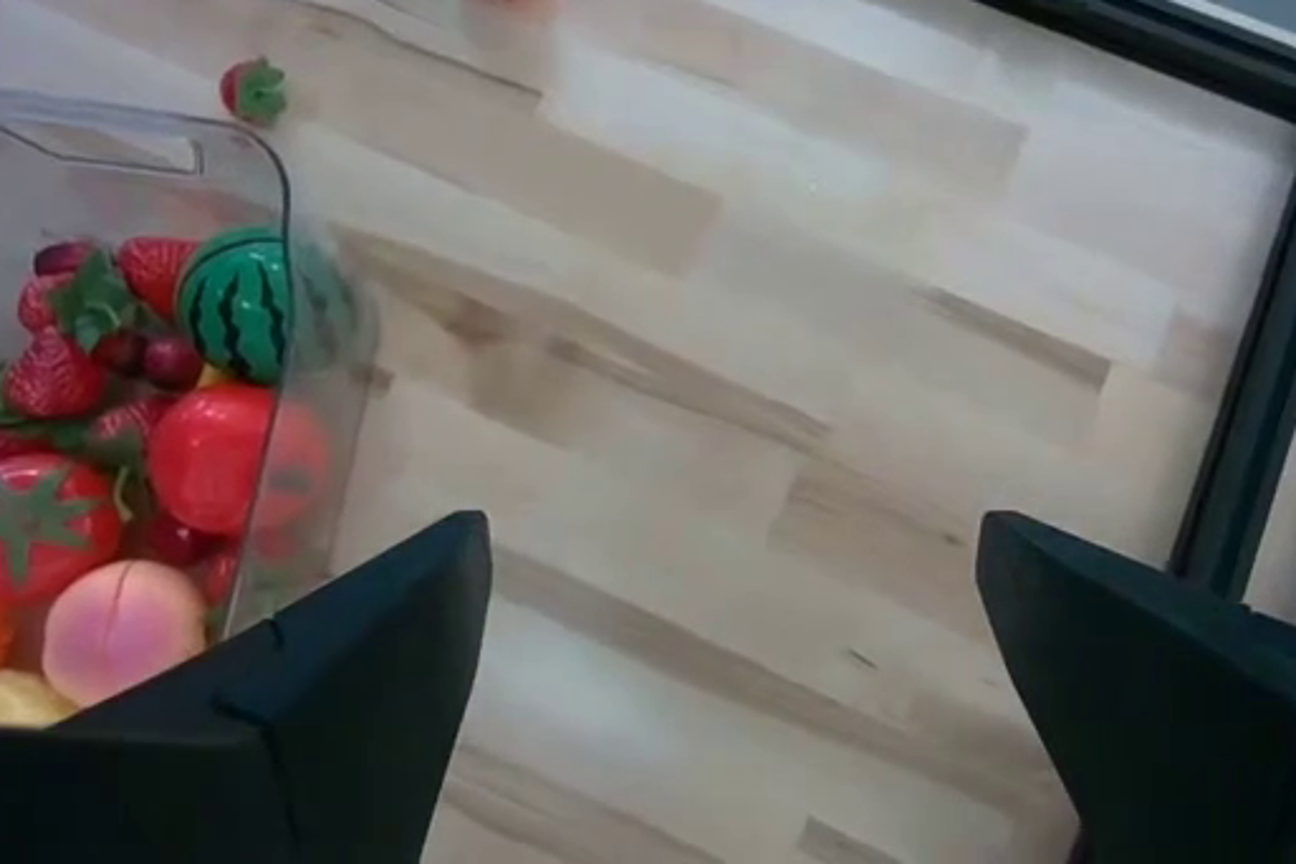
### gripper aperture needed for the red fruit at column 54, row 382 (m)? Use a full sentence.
To grasp the red fruit at column 54, row 382, the gripper must open about 0.031 m.

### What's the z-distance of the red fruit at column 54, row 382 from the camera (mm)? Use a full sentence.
Measured from the camera, the red fruit at column 54, row 382 is 319 mm away.

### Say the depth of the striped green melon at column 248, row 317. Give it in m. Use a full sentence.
From the lens, the striped green melon at column 248, row 317 is about 0.298 m away.

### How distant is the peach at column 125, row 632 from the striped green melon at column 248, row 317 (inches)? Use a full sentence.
In the real scene, the striped green melon at column 248, row 317 and the peach at column 125, row 632 are separated by 4.7 in, point to point.

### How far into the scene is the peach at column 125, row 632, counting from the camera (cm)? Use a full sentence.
The peach at column 125, row 632 sits 28.6 cm from the camera.

